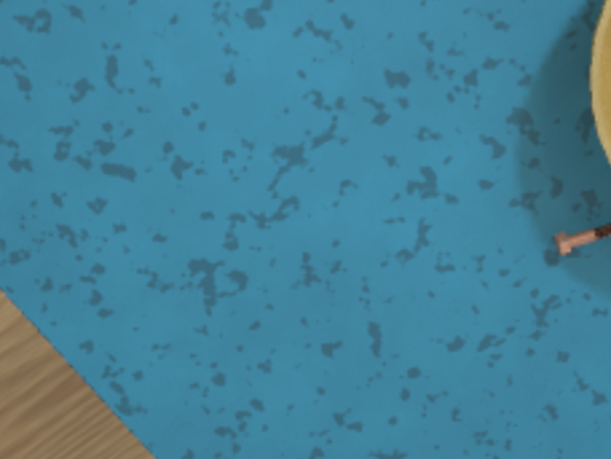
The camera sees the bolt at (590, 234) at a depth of 0.41 meters.
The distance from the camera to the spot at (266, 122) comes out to 0.40 meters.
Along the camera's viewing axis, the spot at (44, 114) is 0.40 meters out.
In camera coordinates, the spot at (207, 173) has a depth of 0.40 meters.
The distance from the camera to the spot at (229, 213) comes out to 0.41 meters.
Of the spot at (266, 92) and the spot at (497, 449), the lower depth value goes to the spot at (266, 92).
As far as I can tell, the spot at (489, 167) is 0.40 meters from the camera.
